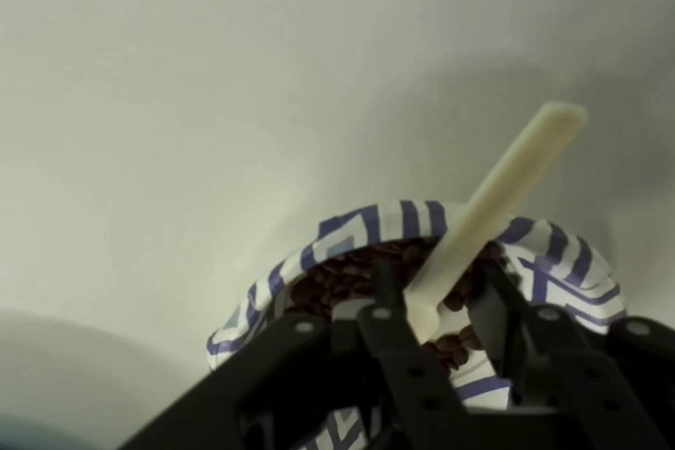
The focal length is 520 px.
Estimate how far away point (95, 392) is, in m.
0.257
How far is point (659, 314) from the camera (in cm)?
22.8
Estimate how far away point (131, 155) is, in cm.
17.4
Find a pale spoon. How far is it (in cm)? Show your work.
Position in the image: (498, 193)
Endpoints: (468, 201), (504, 226)
Span in the image = sqrt((504 - 468)^2 + (226 - 201)^2) = 44 px
True span ≈ 1.3 cm
Distance from the camera = focal length * true span / span in the image = 520 * 1.3 / 44 = 15.4 cm
